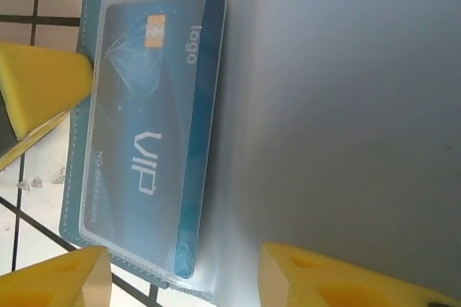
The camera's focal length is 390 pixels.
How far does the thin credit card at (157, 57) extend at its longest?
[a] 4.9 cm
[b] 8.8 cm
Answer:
[b]
